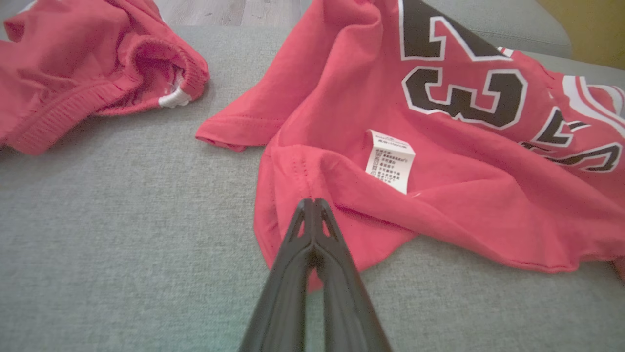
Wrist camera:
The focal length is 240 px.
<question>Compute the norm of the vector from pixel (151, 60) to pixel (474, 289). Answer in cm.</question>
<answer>About 26.4 centimeters apart.</answer>
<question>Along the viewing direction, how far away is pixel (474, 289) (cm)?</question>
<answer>It's roughly 12.7 centimeters from the lens.</answer>
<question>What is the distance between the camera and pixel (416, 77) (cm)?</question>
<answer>16.9 centimeters or so.</answer>
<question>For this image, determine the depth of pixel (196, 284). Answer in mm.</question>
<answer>Pixel (196, 284) sits about 116 millimeters away.</answer>
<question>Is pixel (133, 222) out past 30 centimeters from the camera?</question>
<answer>Nope</answer>
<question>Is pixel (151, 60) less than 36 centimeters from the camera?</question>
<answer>Yep</answer>
